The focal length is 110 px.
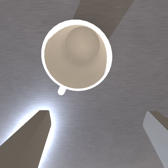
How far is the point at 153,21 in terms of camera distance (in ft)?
0.609

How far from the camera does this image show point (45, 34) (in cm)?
20.2

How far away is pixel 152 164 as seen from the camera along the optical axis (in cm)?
38.3

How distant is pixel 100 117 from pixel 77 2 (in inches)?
10.27

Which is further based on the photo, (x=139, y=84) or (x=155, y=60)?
(x=139, y=84)

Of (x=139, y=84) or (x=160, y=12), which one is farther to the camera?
(x=139, y=84)

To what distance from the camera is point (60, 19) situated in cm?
19.0

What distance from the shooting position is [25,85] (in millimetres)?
255

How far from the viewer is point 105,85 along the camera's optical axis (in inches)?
9.70

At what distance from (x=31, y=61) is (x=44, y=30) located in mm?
71

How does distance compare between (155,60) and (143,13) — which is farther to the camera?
(155,60)

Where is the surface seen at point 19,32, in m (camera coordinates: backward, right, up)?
(-0.203, -0.125, 0.098)

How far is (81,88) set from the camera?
0.412ft

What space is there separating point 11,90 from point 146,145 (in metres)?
0.422

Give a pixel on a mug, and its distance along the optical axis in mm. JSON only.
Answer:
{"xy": [76, 55], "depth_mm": 214}

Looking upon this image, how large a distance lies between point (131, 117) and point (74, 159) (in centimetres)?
27.0

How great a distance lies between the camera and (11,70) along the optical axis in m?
0.240

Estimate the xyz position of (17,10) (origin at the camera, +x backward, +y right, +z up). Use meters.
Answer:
(-0.186, -0.117, 0.130)
